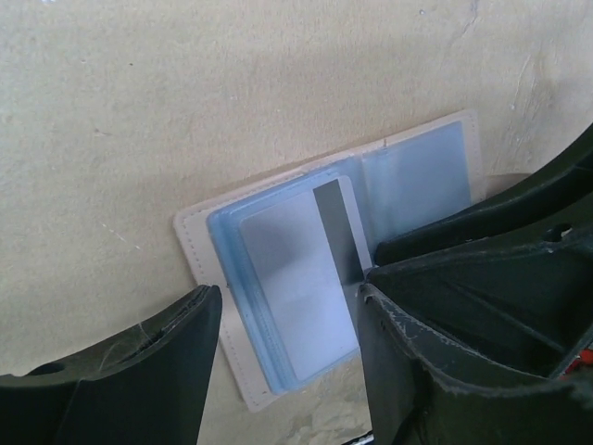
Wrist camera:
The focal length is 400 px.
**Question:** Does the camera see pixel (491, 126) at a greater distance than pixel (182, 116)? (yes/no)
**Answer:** Yes

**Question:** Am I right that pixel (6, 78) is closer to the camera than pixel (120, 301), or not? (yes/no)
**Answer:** Yes

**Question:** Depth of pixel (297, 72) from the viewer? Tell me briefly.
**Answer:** About 16.8 cm from the camera.

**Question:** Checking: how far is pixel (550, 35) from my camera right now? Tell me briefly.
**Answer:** Pixel (550, 35) sits about 22.1 cm away.

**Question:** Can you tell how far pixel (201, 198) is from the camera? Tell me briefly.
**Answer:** About 16.4 cm.

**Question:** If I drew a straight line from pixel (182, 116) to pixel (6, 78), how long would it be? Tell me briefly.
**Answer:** I get 5.6 cm.

